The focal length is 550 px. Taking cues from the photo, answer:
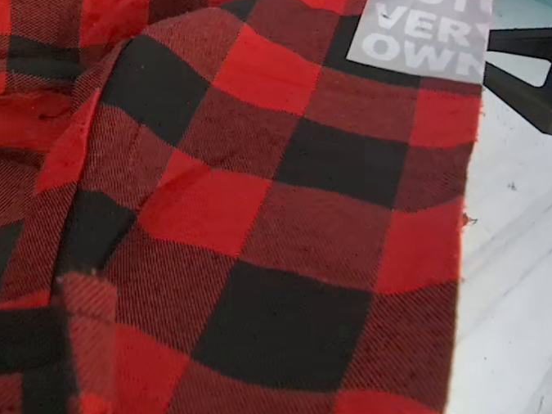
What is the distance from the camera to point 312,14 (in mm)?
217

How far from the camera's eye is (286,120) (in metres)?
0.185

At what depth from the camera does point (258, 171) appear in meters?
0.170

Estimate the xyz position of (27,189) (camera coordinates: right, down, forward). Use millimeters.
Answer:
(-103, -6, 214)

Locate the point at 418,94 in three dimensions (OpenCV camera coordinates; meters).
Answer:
(0.042, -0.034, 0.197)

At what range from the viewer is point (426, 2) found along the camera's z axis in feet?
0.742

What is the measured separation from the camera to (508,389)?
1.740 ft

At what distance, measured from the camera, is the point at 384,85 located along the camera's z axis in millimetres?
199

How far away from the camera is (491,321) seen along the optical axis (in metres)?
0.521

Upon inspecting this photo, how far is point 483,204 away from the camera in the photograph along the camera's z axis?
53.0 centimetres

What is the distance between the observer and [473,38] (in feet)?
0.695

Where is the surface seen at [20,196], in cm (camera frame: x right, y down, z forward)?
(-10.5, -0.3, 21.2)
